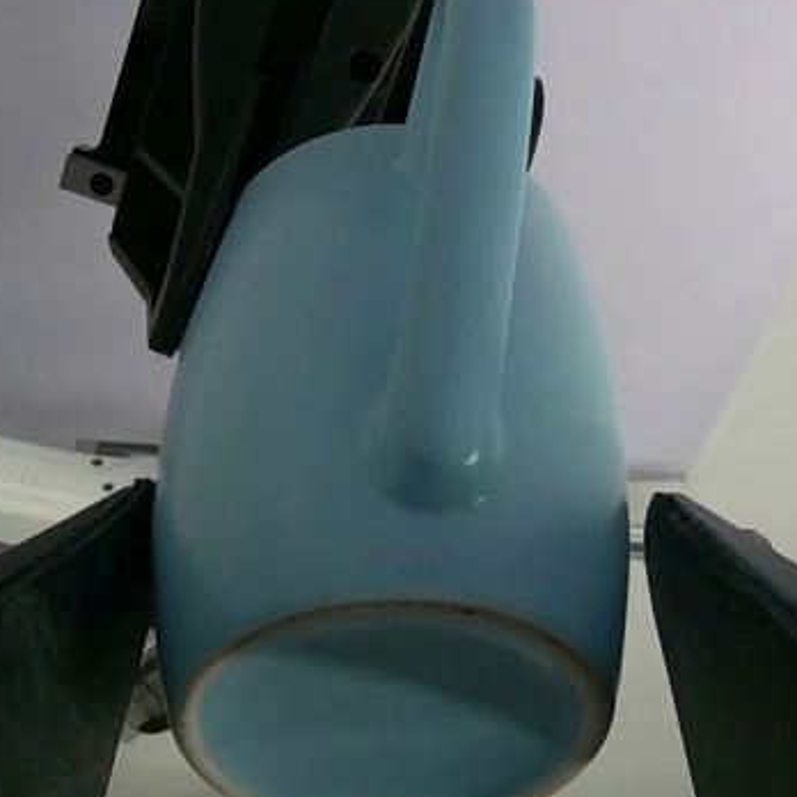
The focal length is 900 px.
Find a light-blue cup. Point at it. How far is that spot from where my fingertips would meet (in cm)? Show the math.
Where the fingertips would meet: at (403, 504), depth ≈ 14.9 cm
Light-blue cup: at (392, 523), depth ≈ 10.2 cm
Forward = object depth - fingertip depth = 10.2 - 14.9 = -4.7 cm
Right of the fingertips ≈ 0.1 cm
Down from the fingertips ≈ -0.3 cm
Straight-line distance = √(forward² + right² + down²) = √((-4.7)² + 0.1² + (-0.3)²) = 4.7 cm
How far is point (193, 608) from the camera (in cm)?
10.8
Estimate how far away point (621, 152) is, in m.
0.75
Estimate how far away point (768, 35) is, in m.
0.71
